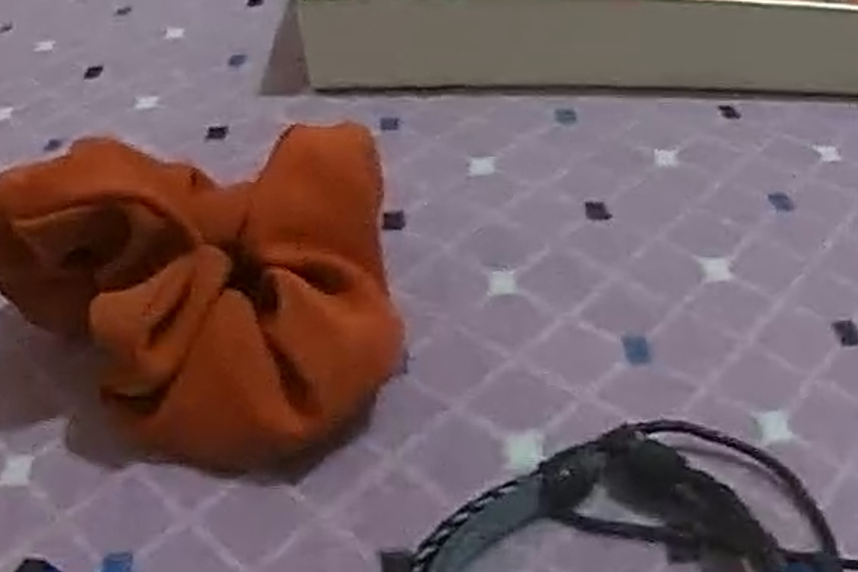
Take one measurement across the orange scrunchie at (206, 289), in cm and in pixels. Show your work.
Physical size ≈ 6.6 cm
Edges: (186, 163), (204, 470)
Apparent size = √((204 - 186)² + (470 - 163)²) = 308 px
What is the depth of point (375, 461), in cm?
18.6
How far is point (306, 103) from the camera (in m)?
0.294
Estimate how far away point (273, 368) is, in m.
0.176
